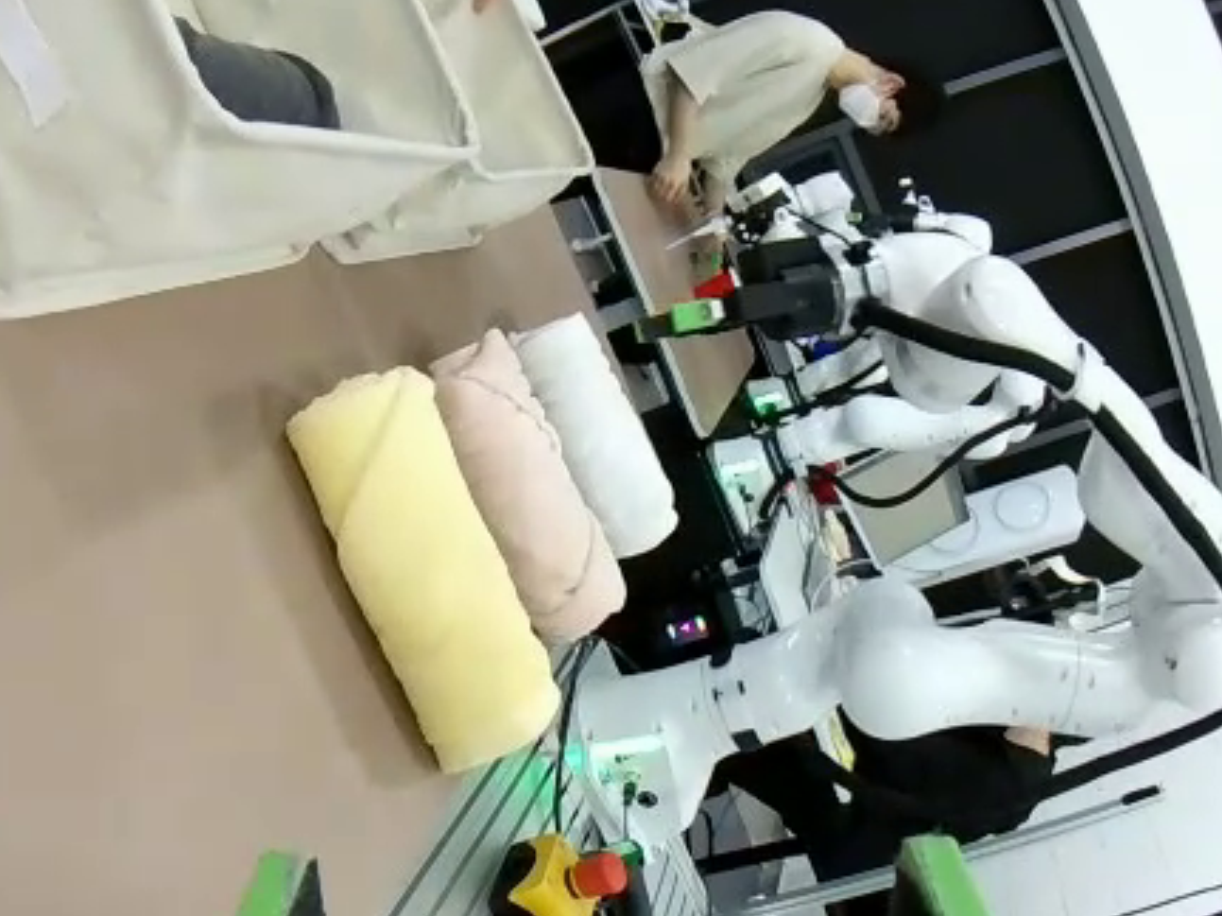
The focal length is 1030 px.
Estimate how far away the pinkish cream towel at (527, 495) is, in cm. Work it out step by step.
Actual span ≈ 20.8 cm
Edge pixels: (459, 353), (592, 629)
Span in pixels = √((592 − 459)² + (629 − 353)²) = 306 px
Distance = focal length × actual span / span in pixels = 1030 × 20.8 / 306 = 70.0 cm
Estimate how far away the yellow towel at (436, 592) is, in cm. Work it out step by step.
Actual span ≈ 21.0 cm
Edge pixels: (346, 381), (504, 751)
Span in pixels = √((504 − 346)² + (751 − 381)²) = 402 px
Distance = focal length × actual span / span in pixels = 1030 × 21.0 / 402 = 53.8 cm
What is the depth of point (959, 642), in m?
0.957
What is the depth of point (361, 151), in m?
0.403
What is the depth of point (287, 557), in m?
0.498
